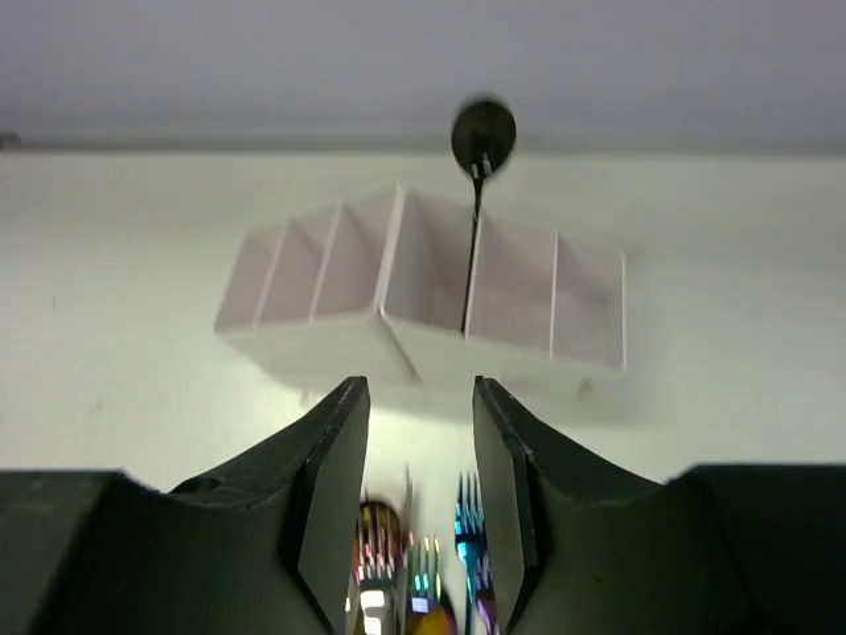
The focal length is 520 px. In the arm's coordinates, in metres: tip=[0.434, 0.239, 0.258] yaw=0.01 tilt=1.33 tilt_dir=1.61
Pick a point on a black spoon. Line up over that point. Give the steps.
Black spoon: pixel (483, 135)
Spot straight below the gripper: (475, 505)
Error right in the image ≈ 0.025 m
Error up in the image ≈ 0.179 m
Image right, in the arm's axes = (cos(yaw), sin(yaw)) = (cos(0.01), sin(0.01)) = (1.000, 0.010)
Image up, in the arm's axes = (-sin(yaw), cos(yaw)) = (-0.010, 1.000)
Move = error right × image right + error up × image up = 0.025 × (1.000, 0.010) + 0.179 × (-0.010, 1.000) = (0.023, 0.179) m
Target = tip + move = (0.434, 0.239) + (0.023, 0.179) = (0.457, 0.418) m
Distance to move = √(0.023² + 0.179²) = 0.180 m
Lined up to begin with (within 0.02 m)? 0.180 ≥ 0.02, so no
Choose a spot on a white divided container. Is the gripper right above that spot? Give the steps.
White divided container: pixel (423, 285)
Spot straight below the gripper: (475, 505)
Error right in the image ≈ -0.025 m
Error up in the image ≈ 0.138 m
Image right, in the arm's axes = (cos(yaw), sin(yaw)) = (cos(0.01), sin(0.01)) = (1.000, 0.010)
Image up, in the arm's axes = (-sin(yaw), cos(yaw)) = (-0.010, 1.000)
Move = error right × image right + error up × image up = -0.025 × (1.000, 0.010) + 0.138 × (-0.010, 1.000) = (-0.026, 0.138) m
Target = tip + move = (0.434, 0.239) + (-0.026, 0.138) = (0.408, 0.377) m
Distance to move = √((-0.026)² + 0.138²) = 0.140 m
Lined up (within 0.02 m)? 0.140 ≥ 0.02, so no
